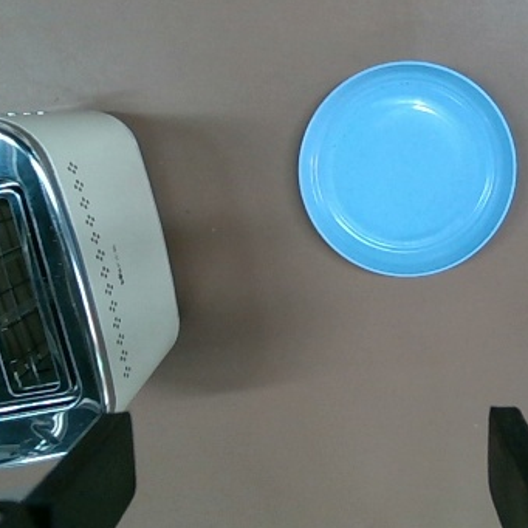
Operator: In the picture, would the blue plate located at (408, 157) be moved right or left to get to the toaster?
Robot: left
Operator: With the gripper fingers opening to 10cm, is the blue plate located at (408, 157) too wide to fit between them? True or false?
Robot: true
